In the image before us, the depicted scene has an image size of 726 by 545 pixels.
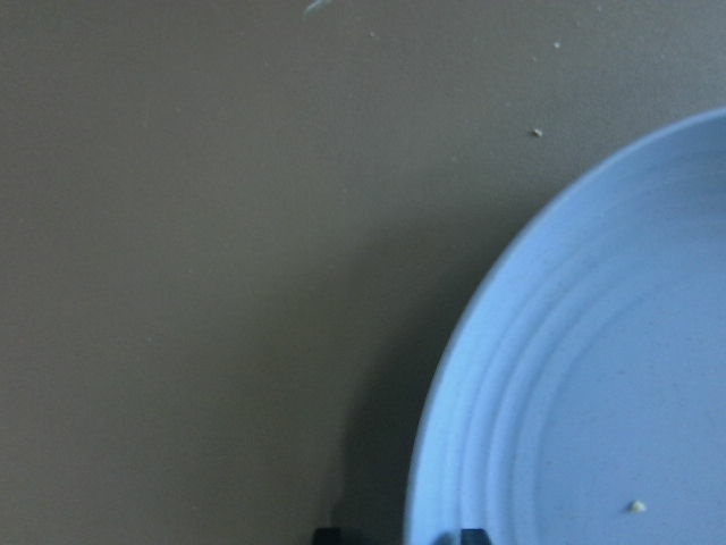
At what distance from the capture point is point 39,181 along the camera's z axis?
14.6cm

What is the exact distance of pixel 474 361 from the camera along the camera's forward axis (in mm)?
156

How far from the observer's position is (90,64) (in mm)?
147

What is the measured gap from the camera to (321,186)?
6.09 inches

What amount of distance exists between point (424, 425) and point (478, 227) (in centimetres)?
6.1

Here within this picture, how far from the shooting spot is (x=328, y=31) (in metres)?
0.155

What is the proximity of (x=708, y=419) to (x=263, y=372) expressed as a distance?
0.136 meters

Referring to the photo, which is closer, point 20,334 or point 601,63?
point 20,334

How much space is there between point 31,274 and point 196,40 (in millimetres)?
80

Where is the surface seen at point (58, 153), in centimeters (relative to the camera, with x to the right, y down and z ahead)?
(-8.5, -3.4, 14.6)

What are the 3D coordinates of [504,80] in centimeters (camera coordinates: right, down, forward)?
(4.3, -6.0, 16.2)

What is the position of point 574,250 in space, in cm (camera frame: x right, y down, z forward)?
(6.4, -0.8, 15.9)

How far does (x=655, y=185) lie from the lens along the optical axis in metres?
0.160

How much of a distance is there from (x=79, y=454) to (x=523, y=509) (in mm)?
128

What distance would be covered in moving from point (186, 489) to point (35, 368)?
54 millimetres

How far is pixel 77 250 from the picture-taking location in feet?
0.481

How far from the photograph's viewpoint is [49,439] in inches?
5.73

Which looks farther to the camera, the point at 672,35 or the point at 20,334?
the point at 672,35

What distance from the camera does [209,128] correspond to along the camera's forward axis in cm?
15.1

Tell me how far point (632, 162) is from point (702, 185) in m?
0.025
